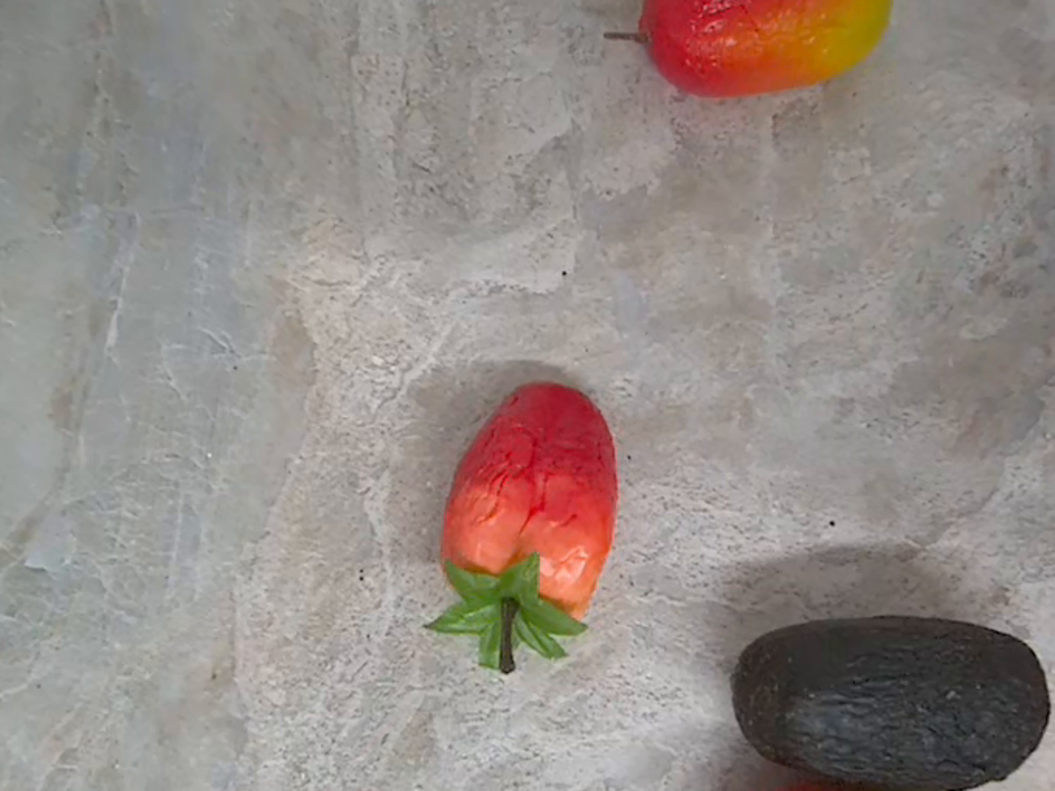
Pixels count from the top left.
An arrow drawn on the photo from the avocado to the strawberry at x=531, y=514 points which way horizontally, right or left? Left
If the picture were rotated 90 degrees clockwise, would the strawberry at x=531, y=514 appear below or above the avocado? Above
